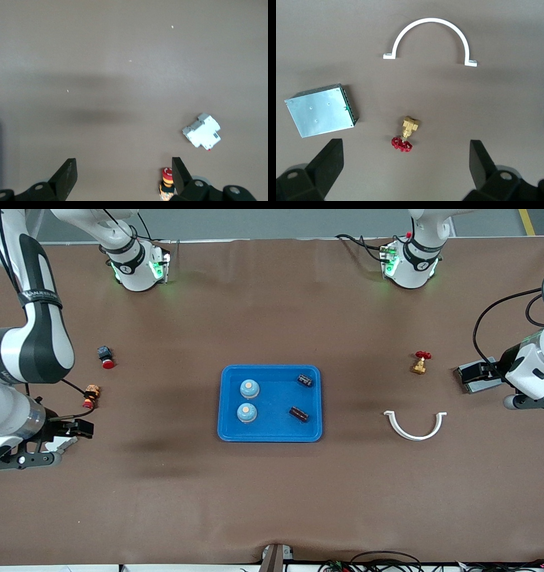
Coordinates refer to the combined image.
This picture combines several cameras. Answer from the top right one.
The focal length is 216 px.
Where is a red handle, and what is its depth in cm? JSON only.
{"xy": [401, 145], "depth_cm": 49.9}
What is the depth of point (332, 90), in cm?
46.0
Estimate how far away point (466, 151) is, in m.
0.541
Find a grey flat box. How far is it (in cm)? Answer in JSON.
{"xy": [322, 109], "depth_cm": 47.2}
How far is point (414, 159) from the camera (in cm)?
55.0
